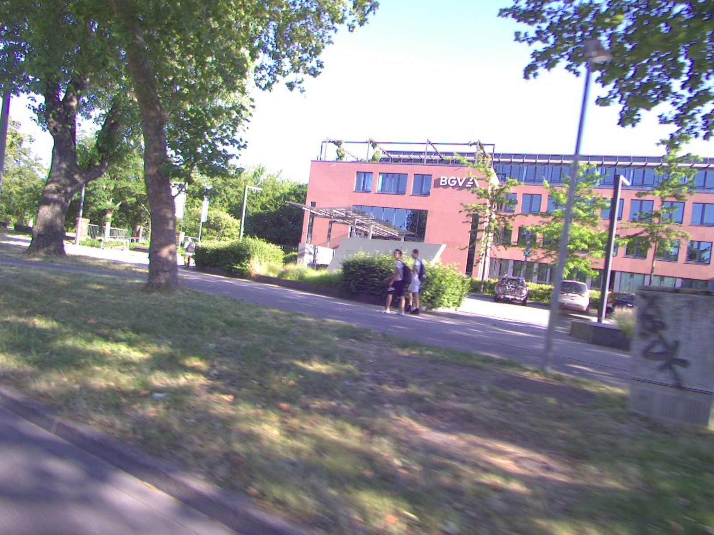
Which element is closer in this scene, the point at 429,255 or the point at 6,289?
the point at 6,289

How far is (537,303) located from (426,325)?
65.9 ft

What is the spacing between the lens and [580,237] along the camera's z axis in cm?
2707

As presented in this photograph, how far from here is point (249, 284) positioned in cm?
1761

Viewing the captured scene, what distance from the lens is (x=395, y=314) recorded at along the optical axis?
12284mm

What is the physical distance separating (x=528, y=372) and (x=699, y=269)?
48.6 metres

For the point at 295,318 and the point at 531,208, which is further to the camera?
the point at 531,208

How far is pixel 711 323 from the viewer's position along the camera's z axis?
4.16m

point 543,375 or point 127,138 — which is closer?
point 543,375

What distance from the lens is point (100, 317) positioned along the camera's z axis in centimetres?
770

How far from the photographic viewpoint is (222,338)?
23.3ft

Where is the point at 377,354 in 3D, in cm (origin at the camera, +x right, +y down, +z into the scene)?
(34, 133, 691)

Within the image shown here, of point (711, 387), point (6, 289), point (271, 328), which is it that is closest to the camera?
point (711, 387)

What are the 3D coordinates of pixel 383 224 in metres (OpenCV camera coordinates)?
(2.55, -3.91, 41.64)

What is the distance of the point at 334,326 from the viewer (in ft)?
28.5

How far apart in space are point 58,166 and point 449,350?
18349 mm

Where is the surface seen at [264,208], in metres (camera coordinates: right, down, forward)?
(-14.50, -8.85, 70.86)

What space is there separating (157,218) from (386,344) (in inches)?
248

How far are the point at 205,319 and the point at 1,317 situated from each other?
2951 mm

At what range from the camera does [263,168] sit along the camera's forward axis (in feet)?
226

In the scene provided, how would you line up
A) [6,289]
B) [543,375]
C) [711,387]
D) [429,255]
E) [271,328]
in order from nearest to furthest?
1. [711,387]
2. [543,375]
3. [271,328]
4. [6,289]
5. [429,255]

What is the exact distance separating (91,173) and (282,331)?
52.0 feet

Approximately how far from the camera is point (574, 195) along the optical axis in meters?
6.02
